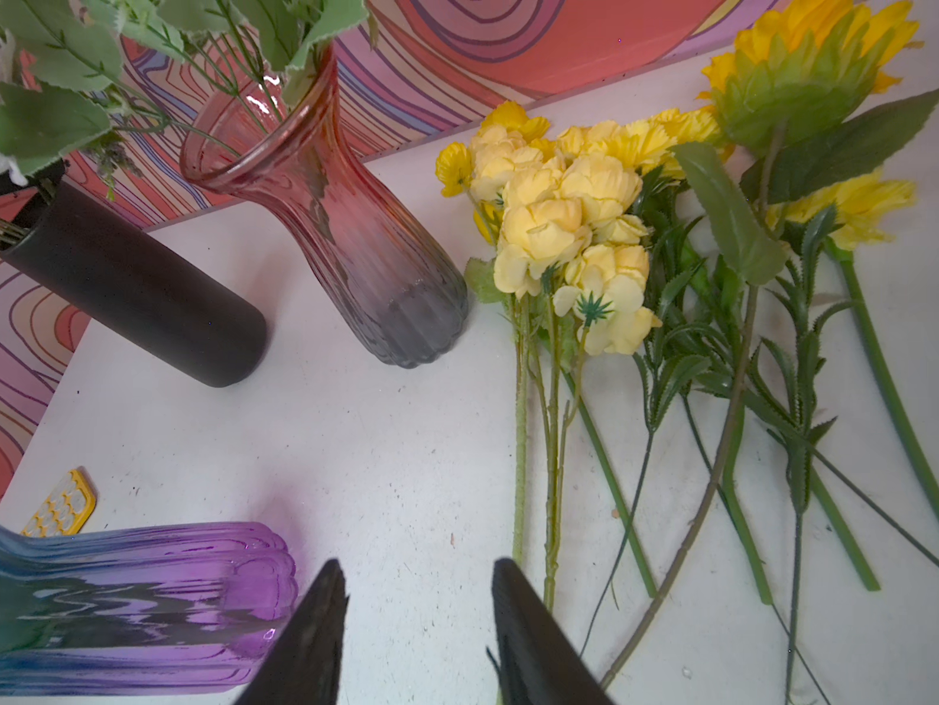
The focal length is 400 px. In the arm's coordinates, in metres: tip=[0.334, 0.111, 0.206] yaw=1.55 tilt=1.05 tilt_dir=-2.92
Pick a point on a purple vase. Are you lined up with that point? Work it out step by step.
Purple vase: at (153, 610)
Going straight down, the gripper lands at: (539, 598)
Gap right in the picture ≈ -0.207 m
Gap up in the picture ≈ -0.007 m
Picture right, in the arm's axes = (cos(yaw), sin(yaw)) = (cos(1.55), sin(1.55)) = (0.021, 1.000)
Picture up, in the arm's axes = (-sin(yaw), cos(yaw)) = (-1.000, 0.021)
Move = gap right × picture right + gap up × picture up = -0.207 × (0.021, 1.000) + (-0.007) × (-1.000, 0.021) = (0.003, -0.207) m
New position = tip + move = (0.334, 0.111) + (0.003, -0.207) = (0.337, -0.096) m
Length of the move = √(0.003² + (-0.207)²) = 0.207 m
Lined up (within 0.02 m)? 0.207 ≥ 0.02, so no
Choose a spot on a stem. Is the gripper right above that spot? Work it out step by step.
Stem: at (867, 331)
Going straight down, the gripper lands at: (539, 598)
Gap right in the picture ≈ 0.206 m
Gap up in the picture ≈ 0.124 m
Picture right, in the arm's axes = (cos(yaw), sin(yaw)) = (cos(1.55), sin(1.55)) = (0.021, 1.000)
Picture up, in the arm's axes = (-sin(yaw), cos(yaw)) = (-1.000, 0.021)
Move = gap right × picture right + gap up × picture up = 0.206 × (0.021, 1.000) + 0.124 × (-1.000, 0.021) = (-0.120, 0.209) m
New position = tip + move = (0.334, 0.111) + (-0.120, 0.209) = (0.214, 0.320) m
Length of the move = √((-0.120)² + 0.209²) = 0.241 m
Lined up (within 0.02 m)? 0.241 ≥ 0.02, so no
